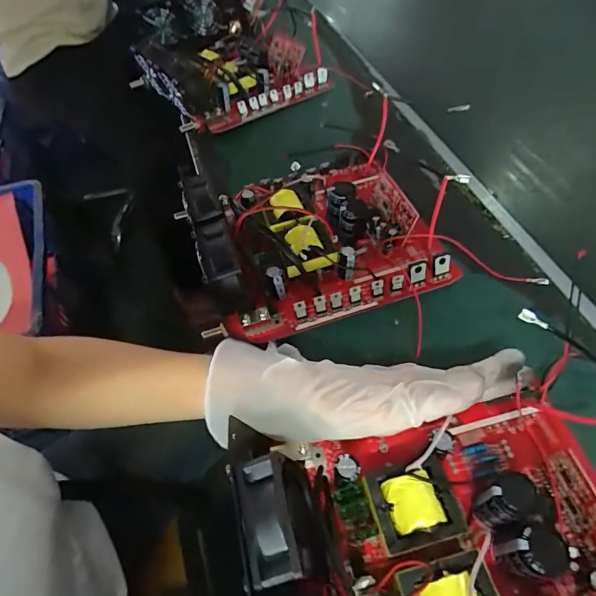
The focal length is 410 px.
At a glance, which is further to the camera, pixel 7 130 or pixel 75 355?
pixel 7 130

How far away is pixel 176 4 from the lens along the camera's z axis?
1.771ft

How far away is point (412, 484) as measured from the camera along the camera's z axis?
0.24m

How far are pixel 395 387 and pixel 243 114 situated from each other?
15.52 inches

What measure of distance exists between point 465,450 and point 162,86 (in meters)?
0.48

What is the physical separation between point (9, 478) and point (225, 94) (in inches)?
17.09

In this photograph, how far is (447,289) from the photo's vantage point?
356 millimetres

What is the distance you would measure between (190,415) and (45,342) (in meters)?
0.12

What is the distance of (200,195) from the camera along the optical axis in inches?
13.84

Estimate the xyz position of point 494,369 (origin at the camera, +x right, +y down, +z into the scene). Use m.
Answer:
(0.122, 0.044, 0.257)

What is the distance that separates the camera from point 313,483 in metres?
0.28

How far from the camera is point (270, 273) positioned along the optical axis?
0.34 metres

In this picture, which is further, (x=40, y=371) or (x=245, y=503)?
(x=40, y=371)

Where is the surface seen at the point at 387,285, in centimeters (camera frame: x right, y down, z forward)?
(7.6, -1.1, 35.2)

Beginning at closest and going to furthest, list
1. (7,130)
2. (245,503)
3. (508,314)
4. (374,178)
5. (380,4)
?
(245,503) < (508,314) < (374,178) < (380,4) < (7,130)

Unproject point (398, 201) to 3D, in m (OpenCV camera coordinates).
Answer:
(0.090, -0.087, 0.372)

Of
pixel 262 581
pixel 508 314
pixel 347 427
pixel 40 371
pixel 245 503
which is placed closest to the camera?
pixel 262 581

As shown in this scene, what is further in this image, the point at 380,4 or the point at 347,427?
the point at 380,4

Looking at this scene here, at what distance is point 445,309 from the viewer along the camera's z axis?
1.147 feet

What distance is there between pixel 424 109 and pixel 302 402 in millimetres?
513

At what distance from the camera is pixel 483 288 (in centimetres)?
35.0

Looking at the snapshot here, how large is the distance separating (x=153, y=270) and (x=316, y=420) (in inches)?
43.41

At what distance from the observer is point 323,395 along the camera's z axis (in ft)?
0.81
